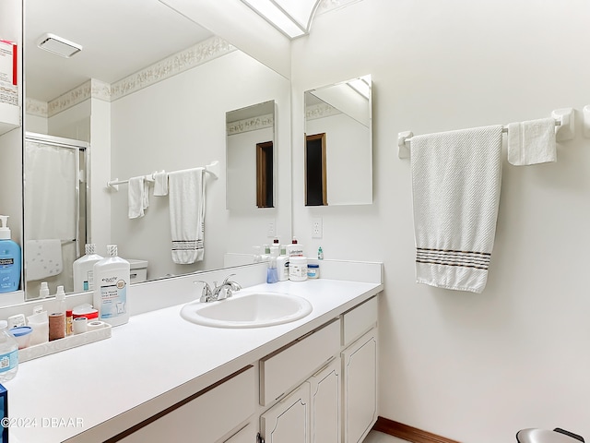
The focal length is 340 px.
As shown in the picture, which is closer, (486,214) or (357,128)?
(486,214)

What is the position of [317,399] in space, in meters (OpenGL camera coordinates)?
(0.08, -0.65, -1.24)

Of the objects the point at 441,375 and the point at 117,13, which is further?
the point at 441,375

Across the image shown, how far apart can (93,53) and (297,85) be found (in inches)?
46.5

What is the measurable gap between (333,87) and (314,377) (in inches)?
58.3

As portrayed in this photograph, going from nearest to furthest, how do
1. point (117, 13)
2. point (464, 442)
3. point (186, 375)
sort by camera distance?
1. point (186, 375)
2. point (117, 13)
3. point (464, 442)

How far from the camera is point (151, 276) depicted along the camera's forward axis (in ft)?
4.42

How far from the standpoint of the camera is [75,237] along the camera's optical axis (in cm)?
113

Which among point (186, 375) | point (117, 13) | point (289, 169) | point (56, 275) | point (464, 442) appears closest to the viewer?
point (186, 375)

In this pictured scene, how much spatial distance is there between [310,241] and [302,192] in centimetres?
30

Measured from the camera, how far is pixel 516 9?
147cm

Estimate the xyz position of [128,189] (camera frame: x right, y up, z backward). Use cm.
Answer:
(-63, 12, -129)

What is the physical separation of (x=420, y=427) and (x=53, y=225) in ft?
6.03

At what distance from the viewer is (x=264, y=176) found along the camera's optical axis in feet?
6.60

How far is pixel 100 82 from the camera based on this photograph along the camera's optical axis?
1230 mm

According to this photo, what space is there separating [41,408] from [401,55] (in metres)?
1.92

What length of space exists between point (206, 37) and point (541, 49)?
57.7 inches

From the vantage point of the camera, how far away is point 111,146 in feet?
4.11

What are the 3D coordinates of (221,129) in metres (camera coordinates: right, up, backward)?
(-0.37, 0.47, -1.74)

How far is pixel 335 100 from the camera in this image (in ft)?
6.23

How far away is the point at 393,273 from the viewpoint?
177cm

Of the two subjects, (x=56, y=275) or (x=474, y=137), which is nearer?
(x=56, y=275)

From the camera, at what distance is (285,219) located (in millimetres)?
2080
